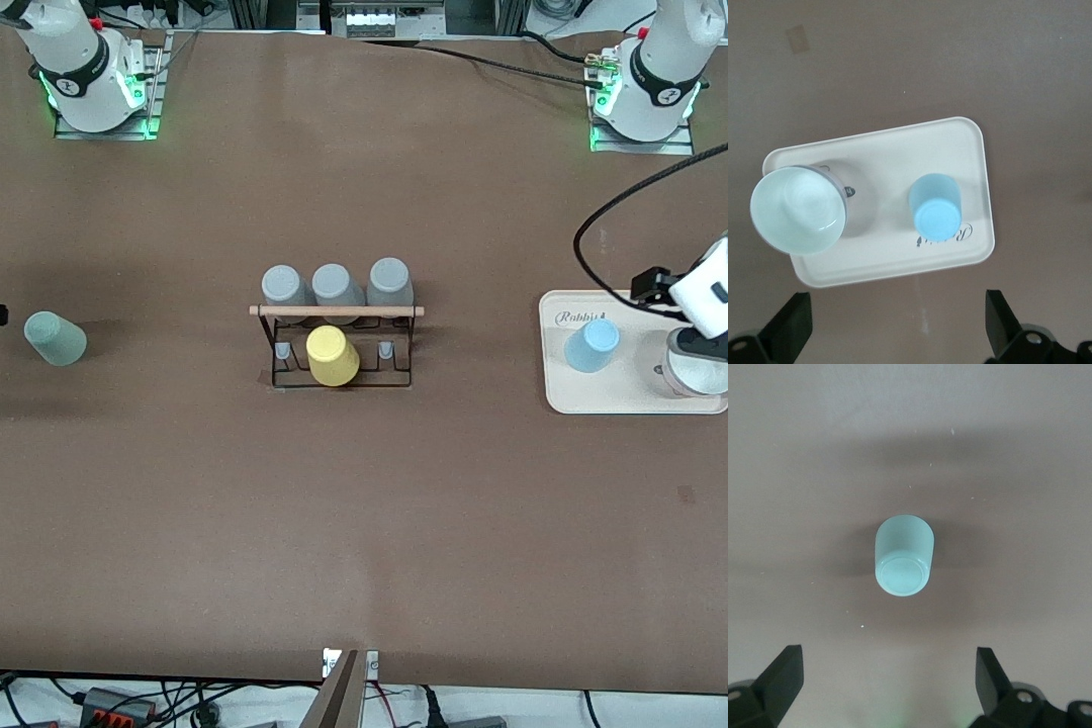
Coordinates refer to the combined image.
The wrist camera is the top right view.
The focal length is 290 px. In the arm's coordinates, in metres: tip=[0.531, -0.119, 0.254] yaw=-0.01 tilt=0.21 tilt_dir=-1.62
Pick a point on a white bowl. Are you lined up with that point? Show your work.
White bowl: at (796, 209)
Where the gripper would land: (912, 174)
Error right in the image ≈ -0.163 m
Error up in the image ≈ -0.044 m
Image right, in the arm's axes = (cos(yaw), sin(yaw)) = (cos(-0.01), sin(-0.01)) = (1.000, -0.010)
Image up, in the arm's axes = (-sin(yaw), cos(yaw)) = (0.010, 1.000)
Move = error right * image right + error up * image up = -0.163 * (1.000, -0.010) + (-0.044) * (0.010, 1.000) = (-0.163, -0.042) m
New position = tip + move = (0.531, -0.119) + (-0.163, -0.042) = (0.368, -0.161) m
Distance to move = sqrt((-0.163)^2 + (-0.042)^2) = 0.168 m
Lined up (within 0.02 m)? 0.168 >= 0.02, so no
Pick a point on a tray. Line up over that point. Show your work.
Tray: at (973, 152)
Where the gripper would land: (912, 174)
Error right in the image ≈ 0.085 m
Error up in the image ≈ 0.031 m
Image right, in the arm's axes = (cos(yaw), sin(yaw)) = (cos(-0.01), sin(-0.01)) = (1.000, -0.010)
Image up, in the arm's axes = (-sin(yaw), cos(yaw)) = (0.010, 1.000)
Move = error right * image right + error up * image up = 0.085 * (1.000, -0.010) + 0.031 * (0.010, 1.000) = (0.085, 0.030) m
New position = tip + move = (0.531, -0.119) + (0.085, 0.030) = (0.616, -0.089) m
Distance to move = sqrt(0.085^2 + 0.030^2) = 0.090 m
Already lined up (within 0.02 m)? 0.090 >= 0.02, so no
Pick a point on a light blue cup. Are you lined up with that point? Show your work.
Light blue cup: at (935, 205)
Where the gripper would land: (912, 174)
Error right in the image ≈ 0.028 m
Error up in the image ≈ -0.013 m
Image right, in the arm's axes = (cos(yaw), sin(yaw)) = (cos(-0.01), sin(-0.01)) = (1.000, -0.010)
Image up, in the arm's axes = (-sin(yaw), cos(yaw)) = (0.010, 1.000)
Move = error right * image right + error up * image up = 0.028 * (1.000, -0.010) + (-0.013) * (0.010, 1.000) = (0.028, -0.013) m
New position = tip + move = (0.531, -0.119) + (0.028, -0.013) = (0.559, -0.132) m
Distance to move = sqrt(0.028^2 + (-0.013)^2) = 0.031 m
Lined up (within 0.02 m)? 0.031 >= 0.02, so no
